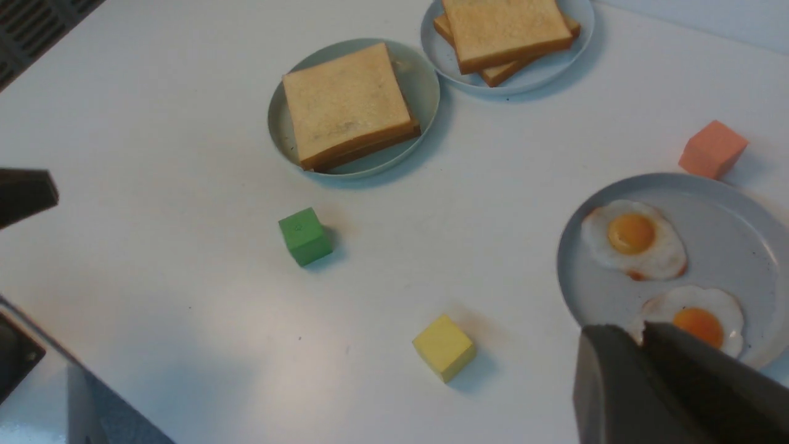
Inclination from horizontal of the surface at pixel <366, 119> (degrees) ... 4
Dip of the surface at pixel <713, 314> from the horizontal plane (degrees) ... 9
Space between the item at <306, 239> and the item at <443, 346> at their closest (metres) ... 0.131
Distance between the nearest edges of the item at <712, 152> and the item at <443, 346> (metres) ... 0.251
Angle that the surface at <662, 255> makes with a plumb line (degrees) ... 86
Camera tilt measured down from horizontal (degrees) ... 58
